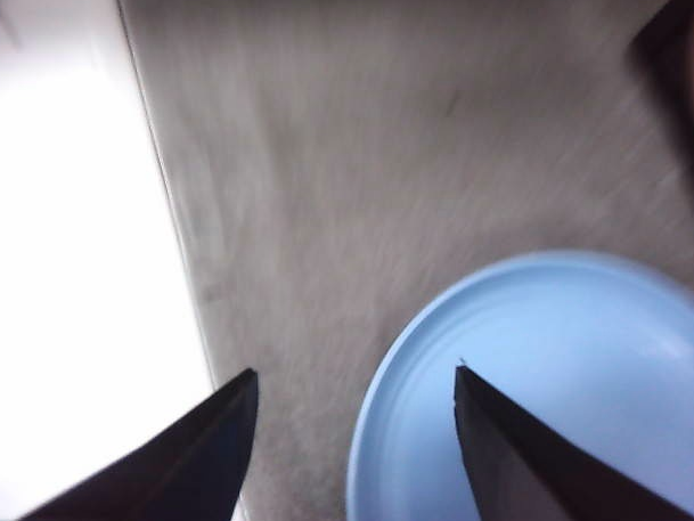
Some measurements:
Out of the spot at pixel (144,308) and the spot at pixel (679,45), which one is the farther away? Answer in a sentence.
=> My answer is the spot at pixel (679,45).
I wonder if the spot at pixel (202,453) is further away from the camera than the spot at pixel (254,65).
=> No
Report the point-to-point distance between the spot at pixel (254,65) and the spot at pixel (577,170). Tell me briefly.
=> Around 17.7 centimetres.
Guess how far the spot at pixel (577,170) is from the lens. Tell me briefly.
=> Estimated at 27.0 centimetres.
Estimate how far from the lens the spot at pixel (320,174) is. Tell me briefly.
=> Looks like 25.6 centimetres.
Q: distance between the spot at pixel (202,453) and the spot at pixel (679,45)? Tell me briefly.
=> roughly 33.7 centimetres
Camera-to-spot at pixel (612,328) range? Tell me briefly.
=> Approximately 24.7 centimetres.
